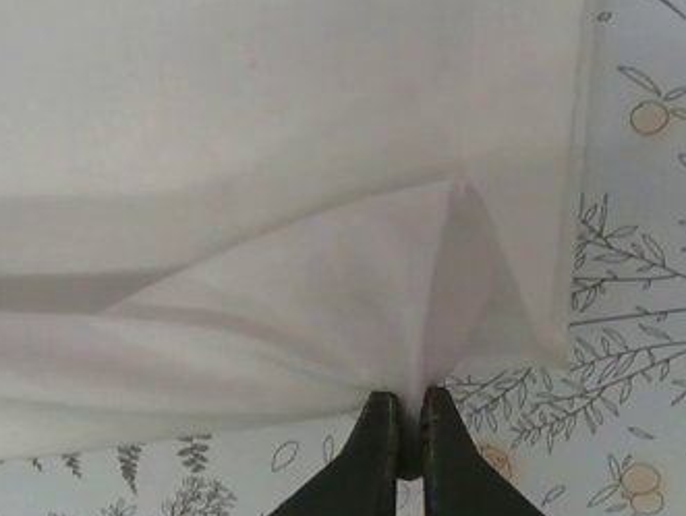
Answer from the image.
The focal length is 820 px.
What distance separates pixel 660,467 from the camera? about 21.0 cm
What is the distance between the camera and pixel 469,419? about 21.9 cm
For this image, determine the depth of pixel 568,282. about 20.1 cm
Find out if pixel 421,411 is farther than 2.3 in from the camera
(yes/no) yes
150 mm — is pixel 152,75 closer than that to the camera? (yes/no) no
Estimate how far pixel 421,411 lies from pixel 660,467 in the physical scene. about 11.2 cm
